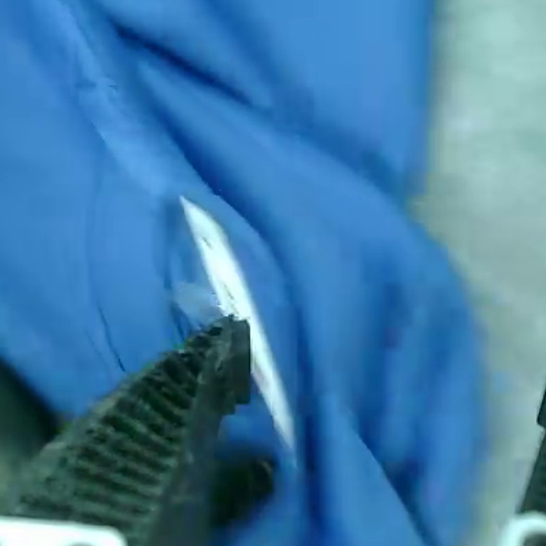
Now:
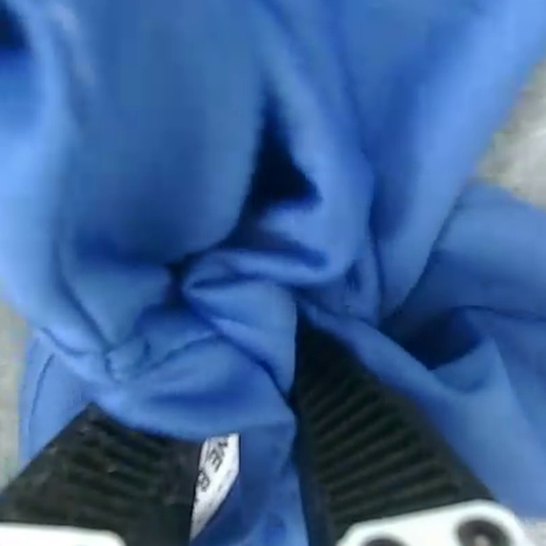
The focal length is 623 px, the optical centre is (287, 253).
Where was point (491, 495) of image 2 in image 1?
on the gripper
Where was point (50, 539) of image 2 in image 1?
on the gripper
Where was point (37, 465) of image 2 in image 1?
on the gripper
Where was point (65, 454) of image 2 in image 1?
on the gripper
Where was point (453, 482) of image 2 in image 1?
on the gripper
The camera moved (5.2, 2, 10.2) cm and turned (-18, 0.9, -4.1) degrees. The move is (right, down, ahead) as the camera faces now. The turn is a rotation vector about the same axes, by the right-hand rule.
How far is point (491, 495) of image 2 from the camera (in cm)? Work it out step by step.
Same point in image 1: it moves with the camera, so can't triangulate
Depth by eye ≈ 8.3 cm
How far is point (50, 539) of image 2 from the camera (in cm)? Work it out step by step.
Same point in image 1: it moves with the camera, so can't triangulate
Depth by eye ≈ 7.4 cm
